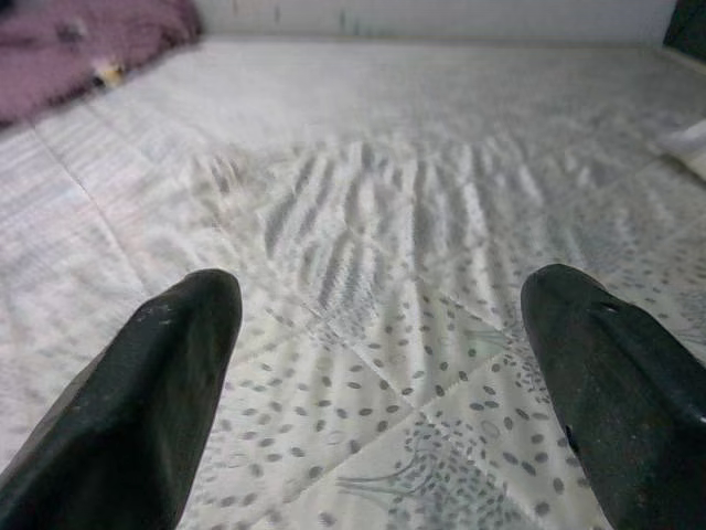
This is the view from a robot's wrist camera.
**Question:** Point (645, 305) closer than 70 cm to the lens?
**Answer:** Yes.

